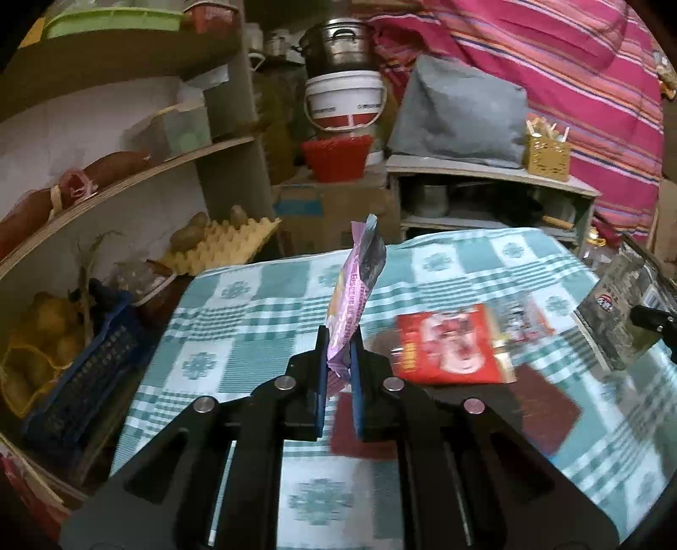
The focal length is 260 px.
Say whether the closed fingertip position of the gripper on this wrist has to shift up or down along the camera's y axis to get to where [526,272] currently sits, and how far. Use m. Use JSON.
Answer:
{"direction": "up", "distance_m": 0.030}

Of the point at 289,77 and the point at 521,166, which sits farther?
the point at 289,77

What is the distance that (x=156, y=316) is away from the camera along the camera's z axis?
42.6 cm

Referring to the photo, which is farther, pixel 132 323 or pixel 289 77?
pixel 289 77

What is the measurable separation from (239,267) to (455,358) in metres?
0.377

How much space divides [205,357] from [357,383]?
0.889 feet

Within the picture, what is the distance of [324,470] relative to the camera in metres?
0.167

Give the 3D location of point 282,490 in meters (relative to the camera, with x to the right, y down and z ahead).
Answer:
(-0.045, 0.178, 0.151)

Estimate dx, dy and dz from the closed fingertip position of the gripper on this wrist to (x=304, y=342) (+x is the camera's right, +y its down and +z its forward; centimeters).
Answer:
(-3.9, 5.0, 16.5)

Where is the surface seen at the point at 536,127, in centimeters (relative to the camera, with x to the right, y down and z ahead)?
(66.5, -47.8, 58.8)

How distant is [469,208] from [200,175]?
991 mm

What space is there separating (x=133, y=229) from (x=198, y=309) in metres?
0.409

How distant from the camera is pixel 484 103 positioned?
605 mm

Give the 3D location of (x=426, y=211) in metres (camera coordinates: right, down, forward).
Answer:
(0.310, -0.204, 0.868)

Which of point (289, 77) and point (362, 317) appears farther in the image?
point (289, 77)

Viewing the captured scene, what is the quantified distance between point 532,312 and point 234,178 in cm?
81.0

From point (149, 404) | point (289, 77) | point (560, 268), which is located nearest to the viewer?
point (149, 404)

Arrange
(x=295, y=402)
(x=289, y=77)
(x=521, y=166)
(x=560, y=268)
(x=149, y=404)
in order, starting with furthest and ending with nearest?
(x=289, y=77), (x=521, y=166), (x=560, y=268), (x=149, y=404), (x=295, y=402)

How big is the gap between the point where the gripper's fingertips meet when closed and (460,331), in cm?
13.3

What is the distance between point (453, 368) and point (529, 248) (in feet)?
1.190

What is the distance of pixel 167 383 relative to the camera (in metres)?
0.246

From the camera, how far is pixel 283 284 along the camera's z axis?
39.3 centimetres

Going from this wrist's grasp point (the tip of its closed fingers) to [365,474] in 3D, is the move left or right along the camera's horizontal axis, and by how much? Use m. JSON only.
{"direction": "right", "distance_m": 0.022}

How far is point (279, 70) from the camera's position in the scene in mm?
829

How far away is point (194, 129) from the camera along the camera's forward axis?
488 millimetres

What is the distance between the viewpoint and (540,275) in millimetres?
330

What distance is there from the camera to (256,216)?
30.89 inches
